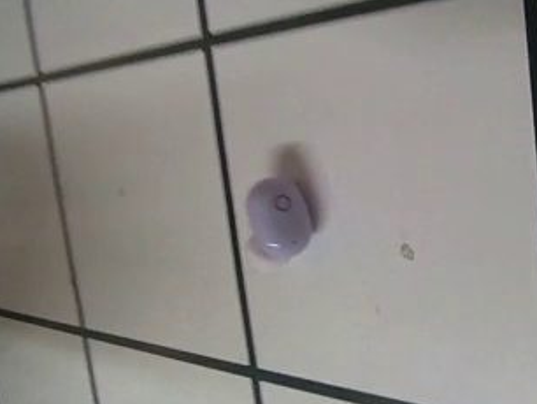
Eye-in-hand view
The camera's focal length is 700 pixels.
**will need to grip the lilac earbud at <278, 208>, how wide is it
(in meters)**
0.015 metres.

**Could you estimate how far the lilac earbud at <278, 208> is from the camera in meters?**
0.177 metres.

